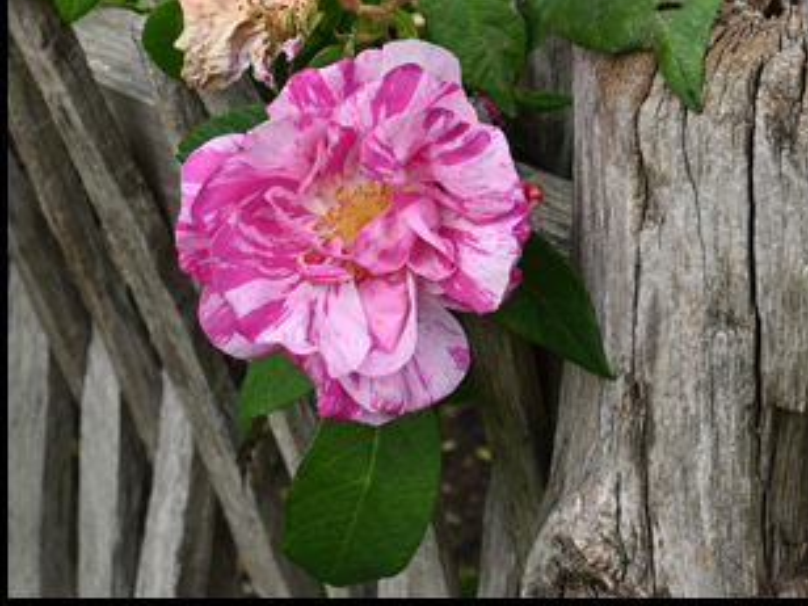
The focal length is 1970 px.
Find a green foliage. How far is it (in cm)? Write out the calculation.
Pixel: (363, 497)
Endpoints: (310, 573), (431, 407)
Size in the image = √((431 - 310)² + (573 - 407)²) = 205 px
Real size ≈ 5.2 cm
Depth = focal length × real size / size in the image = 1970 × 5.2 / 205 = 50.0 cm
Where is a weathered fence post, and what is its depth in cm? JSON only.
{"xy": [741, 253], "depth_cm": 46.7}
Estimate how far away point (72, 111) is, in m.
0.627
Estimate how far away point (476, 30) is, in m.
0.483
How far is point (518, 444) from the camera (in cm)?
55.7
